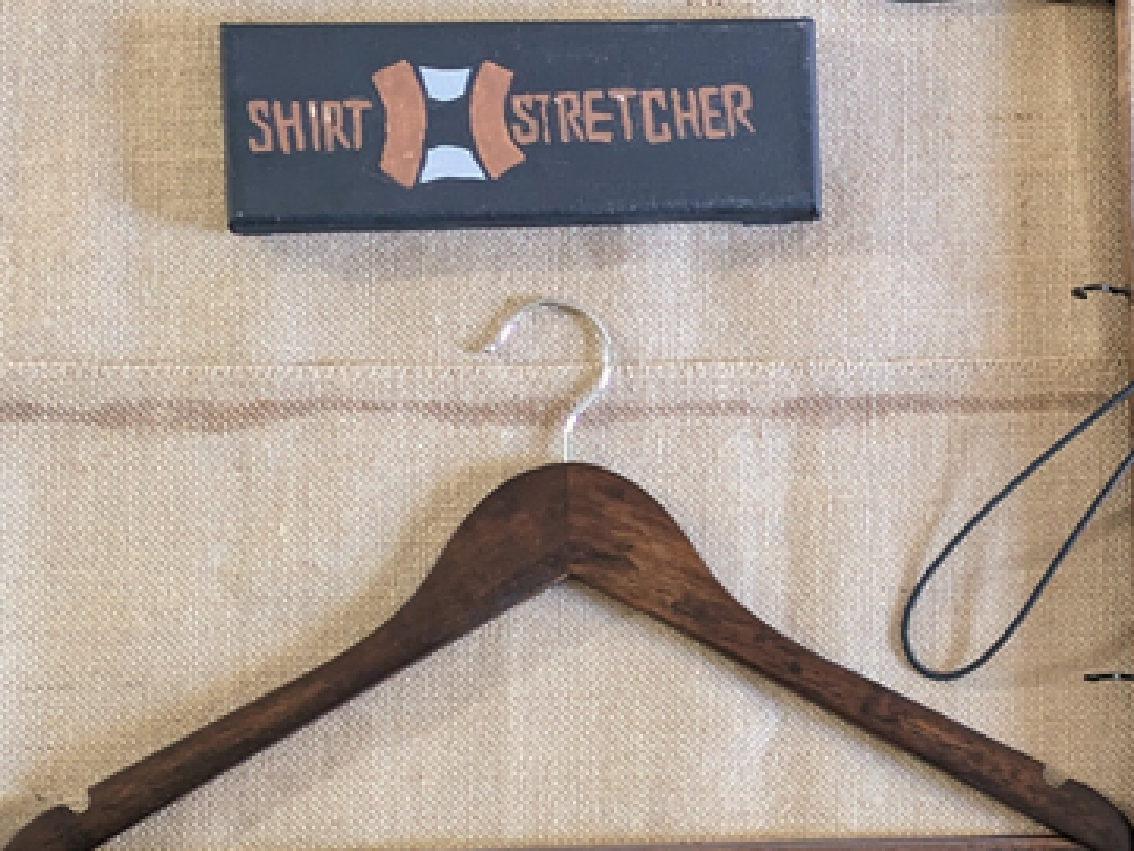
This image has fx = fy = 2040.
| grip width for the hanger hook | 5.0 centimetres. |
